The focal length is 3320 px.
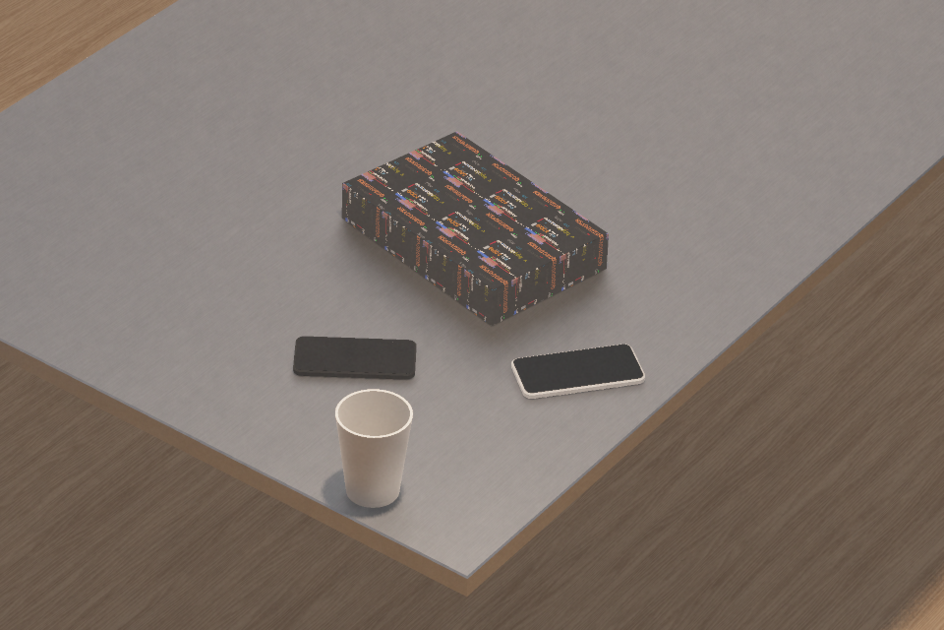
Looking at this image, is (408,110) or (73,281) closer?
(73,281)

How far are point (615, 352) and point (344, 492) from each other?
0.407 metres

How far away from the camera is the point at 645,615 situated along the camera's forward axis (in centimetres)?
483.7

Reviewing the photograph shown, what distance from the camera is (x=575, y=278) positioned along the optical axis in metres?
4.070

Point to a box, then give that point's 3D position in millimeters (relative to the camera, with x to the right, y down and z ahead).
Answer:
(475,227), at (4, -107, 4072)

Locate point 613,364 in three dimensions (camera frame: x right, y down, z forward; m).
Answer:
(0.167, 0.059, 3.937)

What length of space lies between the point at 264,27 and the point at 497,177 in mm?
532

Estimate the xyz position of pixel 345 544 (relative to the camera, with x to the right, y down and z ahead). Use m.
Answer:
(-0.188, 0.341, 4.942)

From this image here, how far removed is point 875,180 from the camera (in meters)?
4.277

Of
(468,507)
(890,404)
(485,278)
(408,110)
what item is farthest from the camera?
(890,404)

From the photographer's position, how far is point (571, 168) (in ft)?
14.032

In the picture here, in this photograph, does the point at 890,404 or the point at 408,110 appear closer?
the point at 408,110

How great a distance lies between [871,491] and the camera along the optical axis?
5078mm

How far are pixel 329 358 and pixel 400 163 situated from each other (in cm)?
35.5

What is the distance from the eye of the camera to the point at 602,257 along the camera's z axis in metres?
4.086

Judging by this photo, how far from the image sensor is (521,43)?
451.3 cm

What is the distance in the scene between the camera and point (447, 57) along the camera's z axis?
14.698ft

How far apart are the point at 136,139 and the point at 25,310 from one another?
1.271 feet
